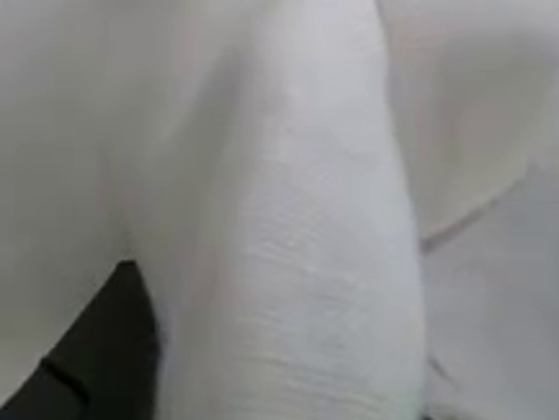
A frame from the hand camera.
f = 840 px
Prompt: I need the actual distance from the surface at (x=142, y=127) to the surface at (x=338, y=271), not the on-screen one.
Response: 3 cm.

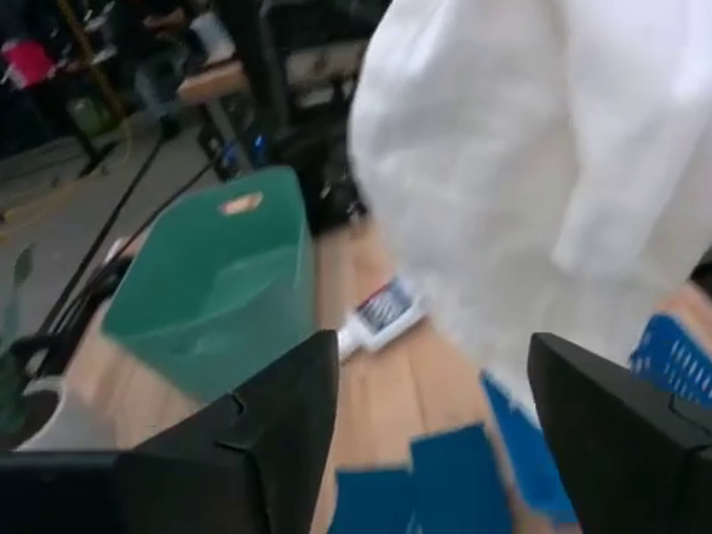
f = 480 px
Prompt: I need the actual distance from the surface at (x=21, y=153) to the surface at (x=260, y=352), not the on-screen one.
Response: 540 cm.

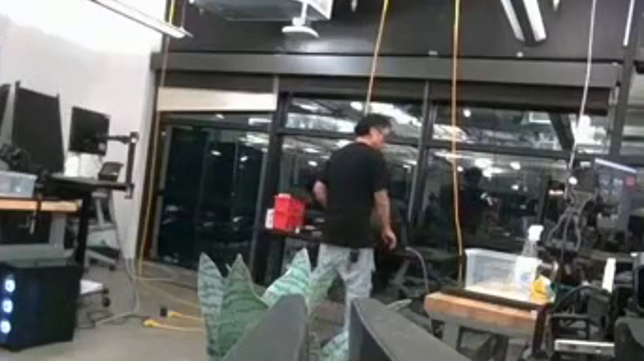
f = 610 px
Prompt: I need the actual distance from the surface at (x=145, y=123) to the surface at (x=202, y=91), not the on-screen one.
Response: 61 cm.

